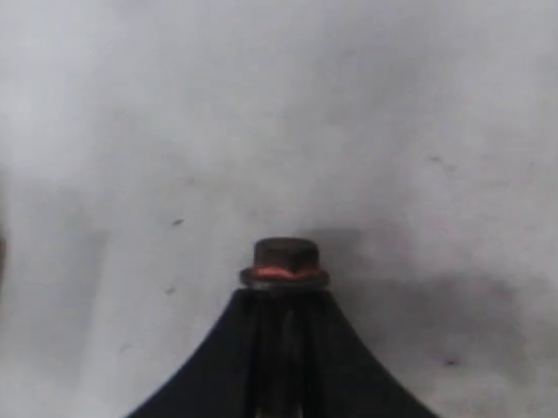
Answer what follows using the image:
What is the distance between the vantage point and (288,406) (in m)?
0.103

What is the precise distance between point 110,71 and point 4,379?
94 millimetres

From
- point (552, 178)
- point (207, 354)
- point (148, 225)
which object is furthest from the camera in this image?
point (148, 225)

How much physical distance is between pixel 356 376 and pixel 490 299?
57mm

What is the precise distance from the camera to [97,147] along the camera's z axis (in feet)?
0.455

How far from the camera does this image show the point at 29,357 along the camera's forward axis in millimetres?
149

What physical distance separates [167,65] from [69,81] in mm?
29

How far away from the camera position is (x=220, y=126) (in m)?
0.131

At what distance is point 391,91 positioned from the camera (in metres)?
0.122

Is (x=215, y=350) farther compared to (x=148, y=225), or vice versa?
(x=148, y=225)

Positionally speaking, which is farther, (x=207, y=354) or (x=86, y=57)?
(x=86, y=57)

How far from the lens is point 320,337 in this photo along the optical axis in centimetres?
9.3

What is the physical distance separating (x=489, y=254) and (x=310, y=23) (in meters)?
0.071

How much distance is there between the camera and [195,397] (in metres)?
0.073

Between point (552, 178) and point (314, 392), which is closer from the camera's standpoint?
point (314, 392)

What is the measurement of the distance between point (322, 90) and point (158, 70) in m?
0.045

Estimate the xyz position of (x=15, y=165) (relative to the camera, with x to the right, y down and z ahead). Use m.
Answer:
(-0.075, -0.012, 0.144)

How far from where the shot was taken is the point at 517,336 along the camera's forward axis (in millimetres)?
121

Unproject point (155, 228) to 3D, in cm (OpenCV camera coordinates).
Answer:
(-3.4, 0.5, 13.8)

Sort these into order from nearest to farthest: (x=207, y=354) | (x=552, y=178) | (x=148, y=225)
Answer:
1. (x=207, y=354)
2. (x=552, y=178)
3. (x=148, y=225)

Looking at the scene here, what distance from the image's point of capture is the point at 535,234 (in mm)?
119

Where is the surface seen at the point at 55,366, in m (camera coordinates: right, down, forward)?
(-0.064, 0.045, 0.148)

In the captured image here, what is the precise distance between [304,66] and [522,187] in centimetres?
5.9
